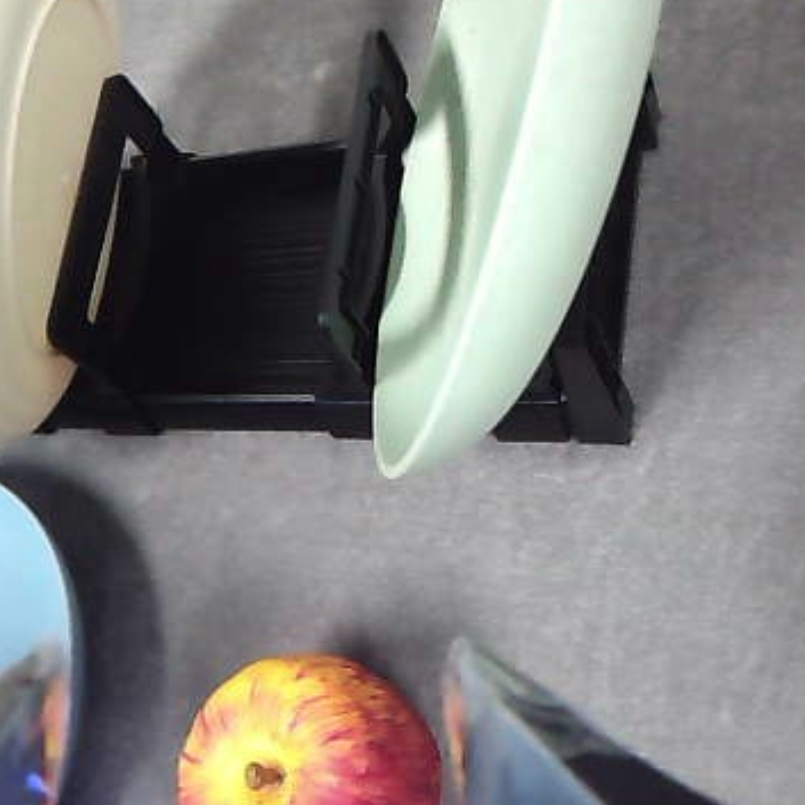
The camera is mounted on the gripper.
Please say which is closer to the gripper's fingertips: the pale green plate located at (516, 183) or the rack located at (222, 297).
the pale green plate
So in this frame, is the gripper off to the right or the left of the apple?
left
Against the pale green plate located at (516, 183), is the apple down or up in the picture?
down
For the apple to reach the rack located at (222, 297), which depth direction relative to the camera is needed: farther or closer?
farther
